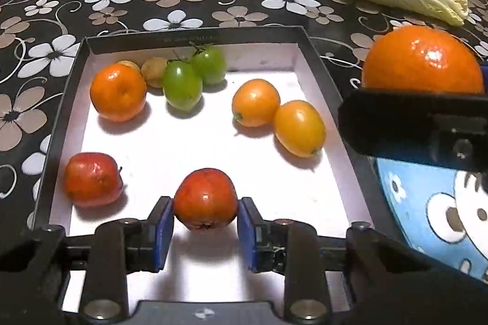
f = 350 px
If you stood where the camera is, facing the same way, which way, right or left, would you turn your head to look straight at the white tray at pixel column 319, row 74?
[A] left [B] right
B
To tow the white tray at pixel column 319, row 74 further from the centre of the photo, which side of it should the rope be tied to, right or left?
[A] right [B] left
A
